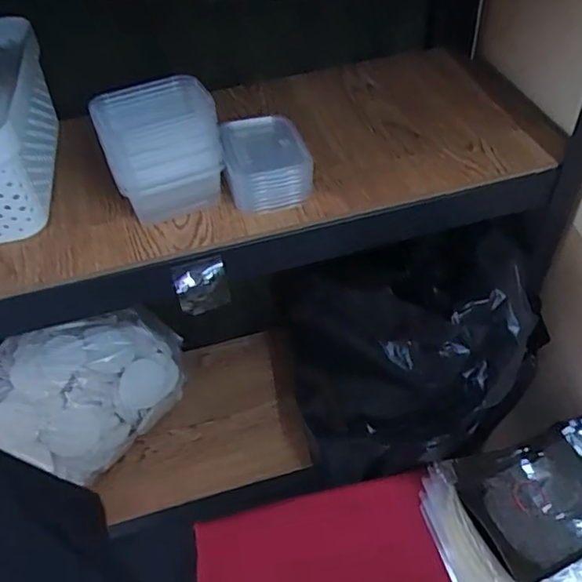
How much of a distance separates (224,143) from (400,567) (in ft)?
1.601

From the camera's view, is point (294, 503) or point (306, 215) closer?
point (306, 215)

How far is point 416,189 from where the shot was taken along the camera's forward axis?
1.927ft

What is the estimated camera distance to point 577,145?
0.579 metres

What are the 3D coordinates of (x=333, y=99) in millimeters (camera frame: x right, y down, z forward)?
(62, -278, 822)

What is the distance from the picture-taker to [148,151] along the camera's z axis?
0.533m

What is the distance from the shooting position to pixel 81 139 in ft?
2.342

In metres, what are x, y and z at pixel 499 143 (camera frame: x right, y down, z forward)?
(0.251, -0.178, 0.681)

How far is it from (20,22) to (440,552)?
0.749 m

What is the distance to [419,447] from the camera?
0.626 meters

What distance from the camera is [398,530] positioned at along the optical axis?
64.2 centimetres

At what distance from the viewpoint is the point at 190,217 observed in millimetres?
588

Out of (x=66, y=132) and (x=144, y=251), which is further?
(x=66, y=132)

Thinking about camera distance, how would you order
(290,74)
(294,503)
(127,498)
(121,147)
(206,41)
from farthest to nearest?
(127,498) > (290,74) > (294,503) > (206,41) > (121,147)

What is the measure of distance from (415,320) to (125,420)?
0.514m

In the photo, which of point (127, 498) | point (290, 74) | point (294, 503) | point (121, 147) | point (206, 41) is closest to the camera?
point (121, 147)

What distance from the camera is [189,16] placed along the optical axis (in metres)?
0.528

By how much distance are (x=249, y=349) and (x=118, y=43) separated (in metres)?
0.620

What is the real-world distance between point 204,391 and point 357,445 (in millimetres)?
399

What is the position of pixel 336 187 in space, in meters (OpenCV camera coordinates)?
(0.047, -0.108, 0.595)

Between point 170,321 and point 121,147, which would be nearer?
point 121,147

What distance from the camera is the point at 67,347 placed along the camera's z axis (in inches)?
32.96

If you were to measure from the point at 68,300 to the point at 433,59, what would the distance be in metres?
0.560
